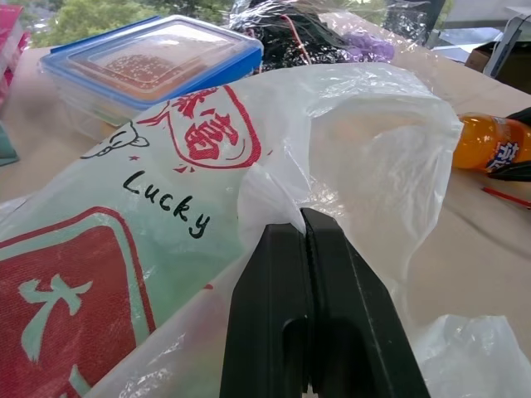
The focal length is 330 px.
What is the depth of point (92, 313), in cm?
10.8
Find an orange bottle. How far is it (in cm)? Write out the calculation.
Position in the image: (493, 143)
Opposite edges: (490, 170), (495, 117)
Apparent size = √((495 - 490)² + (170 - 117)²) = 53 px
Real size ≈ 5.4 cm
Distance from the camera = focal length · real size / apparent size = 330 · 5.4 / 53 = 33.6 cm
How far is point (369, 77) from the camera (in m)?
0.133
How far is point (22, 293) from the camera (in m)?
0.113
